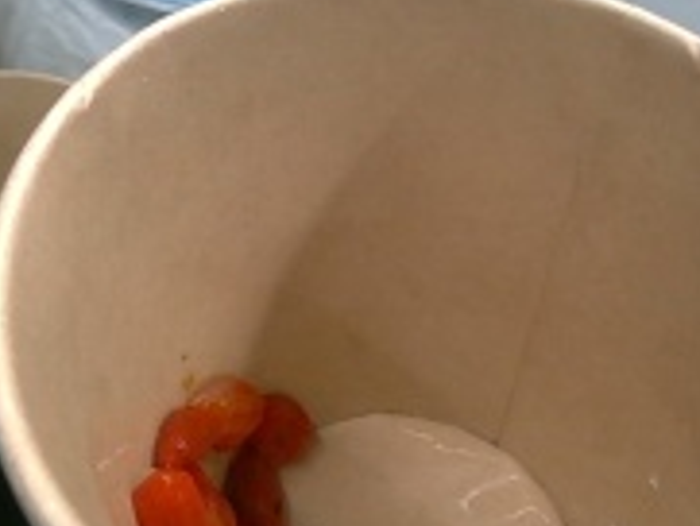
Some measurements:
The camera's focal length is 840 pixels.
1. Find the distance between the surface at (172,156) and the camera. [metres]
The camera is 0.093 metres from the surface at (172,156).
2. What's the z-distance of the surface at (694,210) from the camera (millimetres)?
That's 93 millimetres.
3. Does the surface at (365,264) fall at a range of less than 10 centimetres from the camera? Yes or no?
no
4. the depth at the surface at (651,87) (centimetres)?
I'd say 9.2 centimetres.
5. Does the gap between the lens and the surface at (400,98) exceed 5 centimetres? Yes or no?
yes
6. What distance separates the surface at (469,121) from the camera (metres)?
It's about 0.111 metres away.
